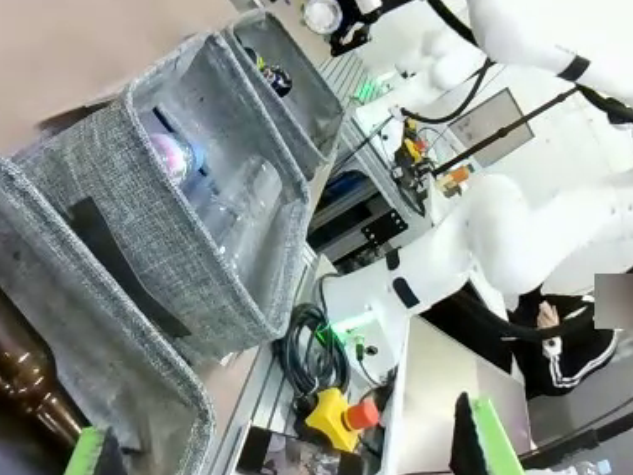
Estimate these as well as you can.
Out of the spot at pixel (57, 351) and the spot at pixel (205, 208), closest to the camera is the spot at pixel (57, 351).
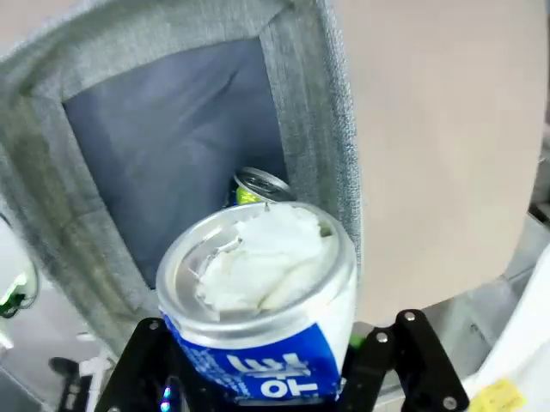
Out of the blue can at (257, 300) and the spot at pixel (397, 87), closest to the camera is the blue can at (257, 300).
